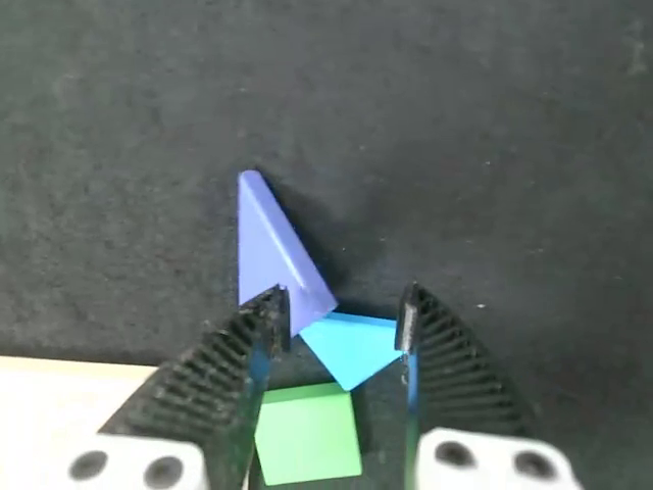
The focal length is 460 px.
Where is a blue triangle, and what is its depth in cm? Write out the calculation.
Location: (352, 344)
Opposite edges: (323, 363), (386, 319)
Apparent size = √((386 − 323)² + (363 − 319)²) = 77 px
Physical size ≈ 2.6 cm
Depth = focal length × physical size ÷ apparent size = 460 × 2.6 ÷ 77 = 15.5 cm
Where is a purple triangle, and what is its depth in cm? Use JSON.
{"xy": [272, 257], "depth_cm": 14.5}
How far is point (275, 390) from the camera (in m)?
0.17
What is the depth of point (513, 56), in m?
0.13
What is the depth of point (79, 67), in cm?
13.7
